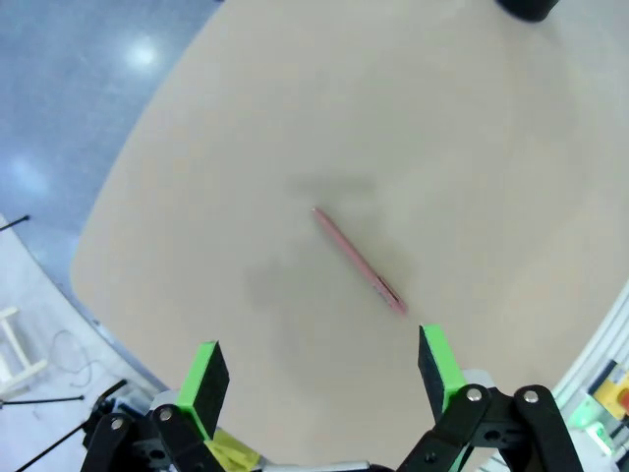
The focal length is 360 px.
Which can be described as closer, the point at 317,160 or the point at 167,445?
the point at 167,445

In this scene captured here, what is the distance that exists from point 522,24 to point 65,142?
192.3cm

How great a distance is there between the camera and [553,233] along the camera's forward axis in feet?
1.09

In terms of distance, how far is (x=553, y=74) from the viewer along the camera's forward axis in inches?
12.27

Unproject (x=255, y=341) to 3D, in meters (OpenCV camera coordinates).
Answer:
(-0.071, 0.110, 0.391)

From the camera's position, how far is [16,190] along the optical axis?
1.54m

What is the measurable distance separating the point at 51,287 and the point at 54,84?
1.12 m

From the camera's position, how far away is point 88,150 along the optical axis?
1433 millimetres

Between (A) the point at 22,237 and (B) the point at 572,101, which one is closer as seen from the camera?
(B) the point at 572,101

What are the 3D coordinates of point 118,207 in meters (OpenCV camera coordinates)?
(-0.250, -0.046, 0.399)

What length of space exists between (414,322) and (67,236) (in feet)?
5.88

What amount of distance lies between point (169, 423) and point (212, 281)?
309 millimetres

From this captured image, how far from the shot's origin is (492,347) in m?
0.35

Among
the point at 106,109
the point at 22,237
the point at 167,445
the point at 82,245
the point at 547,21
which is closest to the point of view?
the point at 167,445

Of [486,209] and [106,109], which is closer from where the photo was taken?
[486,209]

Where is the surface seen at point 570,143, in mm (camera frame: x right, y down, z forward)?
(283, -114, 319)

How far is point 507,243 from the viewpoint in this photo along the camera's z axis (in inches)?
13.47

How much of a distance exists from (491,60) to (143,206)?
0.43 m

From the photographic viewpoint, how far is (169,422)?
92 millimetres

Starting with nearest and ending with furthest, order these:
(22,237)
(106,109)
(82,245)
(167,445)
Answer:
(167,445), (82,245), (106,109), (22,237)

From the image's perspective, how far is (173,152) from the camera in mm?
381

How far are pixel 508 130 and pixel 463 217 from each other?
0.358 feet

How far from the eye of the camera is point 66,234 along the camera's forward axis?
1505 millimetres
